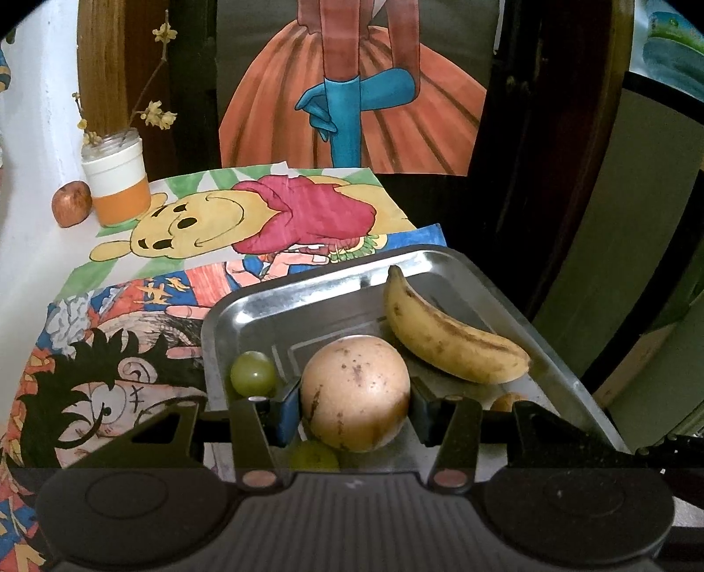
Q1. Report the depth value at point column 272, row 381. Report lengths in cm. Format: JSON
A1. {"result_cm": 17.6}

Q2. How far does point column 359, row 503 lie from the point of view of this shot? Report lengths in cm. Format: JSON
A2. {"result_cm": 5.3}

Q3. Is the camera more than 8.3 cm away from point column 503, row 375? Format: JSON
A3. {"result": true}

Q4. Find the distance between point column 359, row 503 and point column 263, row 191. Report lengths in cm. Format: JSON
A4. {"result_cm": 39.6}

